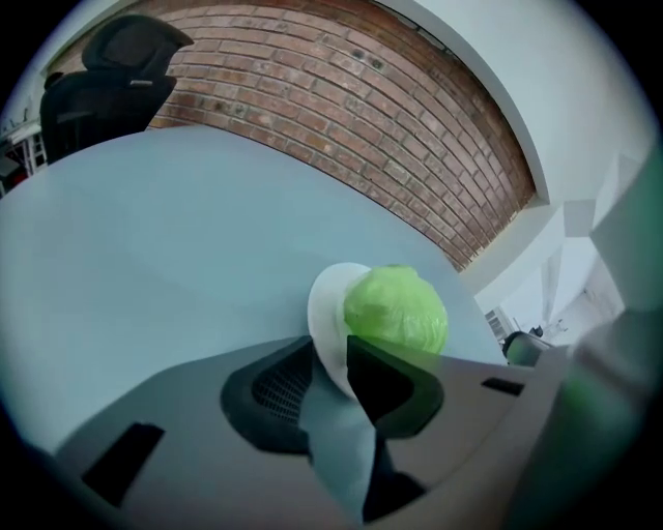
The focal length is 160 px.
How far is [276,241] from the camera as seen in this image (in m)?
0.16

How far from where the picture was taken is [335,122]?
1.364 ft

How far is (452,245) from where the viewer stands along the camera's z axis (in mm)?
717

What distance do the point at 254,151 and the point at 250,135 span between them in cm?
18.5

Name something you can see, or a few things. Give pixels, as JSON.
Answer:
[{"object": "cabbage", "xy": [399, 312]}]

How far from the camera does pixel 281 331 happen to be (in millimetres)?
101

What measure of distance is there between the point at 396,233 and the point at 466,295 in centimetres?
31.8

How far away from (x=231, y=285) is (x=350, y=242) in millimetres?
182

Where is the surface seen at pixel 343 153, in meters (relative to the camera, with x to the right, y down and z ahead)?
(0.044, -0.388, 0.485)

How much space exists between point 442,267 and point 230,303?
0.58 meters

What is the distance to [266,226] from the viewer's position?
171 millimetres

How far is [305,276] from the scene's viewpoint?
0.486ft

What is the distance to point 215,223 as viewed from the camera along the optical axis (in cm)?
13.6

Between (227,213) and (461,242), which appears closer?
(227,213)

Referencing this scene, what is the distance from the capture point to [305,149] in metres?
0.47

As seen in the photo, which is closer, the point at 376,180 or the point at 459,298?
the point at 459,298

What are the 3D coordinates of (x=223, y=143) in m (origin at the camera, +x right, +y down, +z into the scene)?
(-0.290, -0.323, 0.308)

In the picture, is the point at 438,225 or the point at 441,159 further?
the point at 438,225
